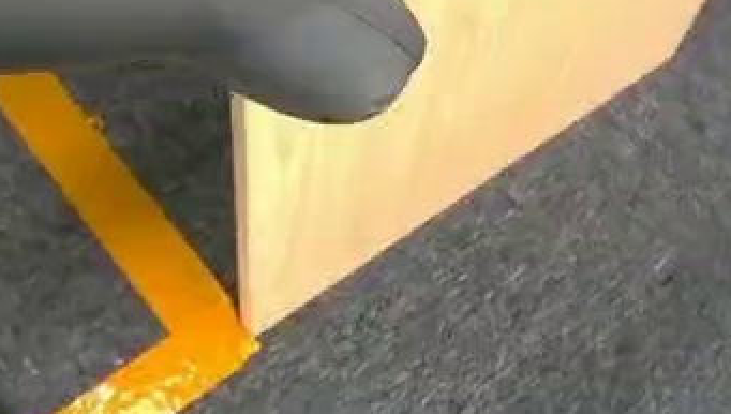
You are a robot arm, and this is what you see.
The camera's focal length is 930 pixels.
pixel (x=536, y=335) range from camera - 0.791 m
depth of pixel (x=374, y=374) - 0.760 m
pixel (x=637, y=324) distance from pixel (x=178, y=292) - 0.400 m
